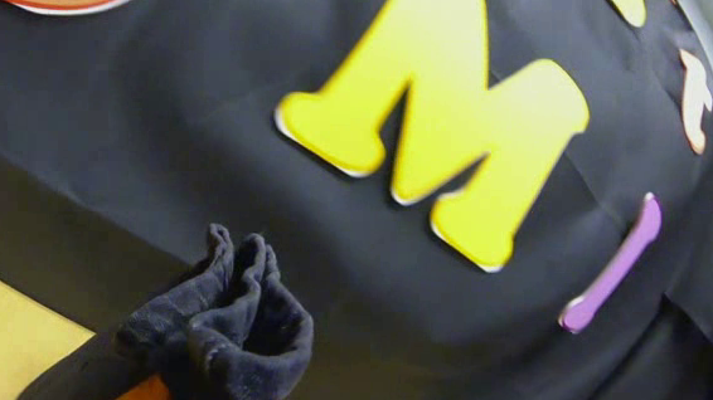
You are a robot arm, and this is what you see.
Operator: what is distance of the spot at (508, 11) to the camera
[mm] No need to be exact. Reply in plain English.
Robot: It's about 409 mm away.
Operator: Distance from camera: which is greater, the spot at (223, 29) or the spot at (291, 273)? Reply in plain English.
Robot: Probably the spot at (291, 273).
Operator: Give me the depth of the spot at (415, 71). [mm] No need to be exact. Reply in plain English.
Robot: Around 377 mm.
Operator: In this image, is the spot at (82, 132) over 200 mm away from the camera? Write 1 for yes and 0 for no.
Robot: 1
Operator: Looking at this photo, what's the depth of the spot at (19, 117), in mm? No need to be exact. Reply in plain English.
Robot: Close to 245 mm.
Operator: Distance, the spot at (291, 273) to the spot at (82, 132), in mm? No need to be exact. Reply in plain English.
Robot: My estimate is 246 mm.
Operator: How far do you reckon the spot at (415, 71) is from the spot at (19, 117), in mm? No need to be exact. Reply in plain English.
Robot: Around 375 mm.
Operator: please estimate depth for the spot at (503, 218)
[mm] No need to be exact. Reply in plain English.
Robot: Depth: 449 mm.
